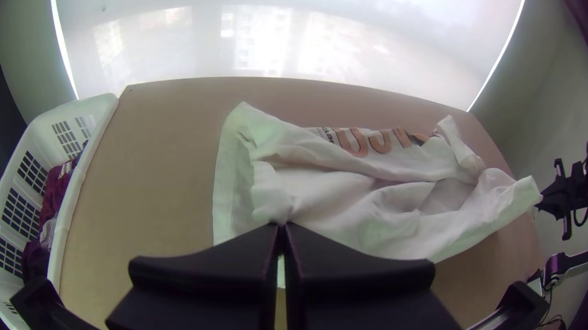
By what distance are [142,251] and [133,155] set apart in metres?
0.166

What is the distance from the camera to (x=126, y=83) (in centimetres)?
57.5

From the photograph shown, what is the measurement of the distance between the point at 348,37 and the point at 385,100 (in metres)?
0.279

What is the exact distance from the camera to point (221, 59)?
2.046 ft

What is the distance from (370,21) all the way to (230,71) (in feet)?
1.634

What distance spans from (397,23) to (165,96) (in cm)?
74.8

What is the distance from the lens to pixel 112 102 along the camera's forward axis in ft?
1.117

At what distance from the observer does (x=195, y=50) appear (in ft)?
1.878

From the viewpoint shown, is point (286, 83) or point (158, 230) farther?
point (286, 83)

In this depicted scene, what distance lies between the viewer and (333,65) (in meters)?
0.707

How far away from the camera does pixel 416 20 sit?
1.868ft

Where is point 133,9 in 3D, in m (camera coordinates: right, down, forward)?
(-0.459, -0.465, 0.389)

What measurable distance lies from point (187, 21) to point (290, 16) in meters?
0.305

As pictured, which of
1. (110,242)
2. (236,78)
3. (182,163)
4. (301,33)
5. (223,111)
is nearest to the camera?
(110,242)

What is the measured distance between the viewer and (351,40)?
0.638m

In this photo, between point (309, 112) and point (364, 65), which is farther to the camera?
point (364, 65)

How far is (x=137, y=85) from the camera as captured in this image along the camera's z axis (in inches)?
15.94

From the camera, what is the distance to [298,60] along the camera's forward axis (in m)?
0.677

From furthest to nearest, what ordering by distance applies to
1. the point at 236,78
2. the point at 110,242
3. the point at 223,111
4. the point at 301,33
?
the point at 301,33 > the point at 236,78 > the point at 223,111 > the point at 110,242

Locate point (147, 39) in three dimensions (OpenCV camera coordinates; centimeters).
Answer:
(-44.4, -39.5, 48.8)

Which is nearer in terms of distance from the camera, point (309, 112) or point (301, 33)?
point (309, 112)

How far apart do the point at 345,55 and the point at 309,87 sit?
31.6 cm

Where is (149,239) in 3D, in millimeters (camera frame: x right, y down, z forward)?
(-179, 93, 219)
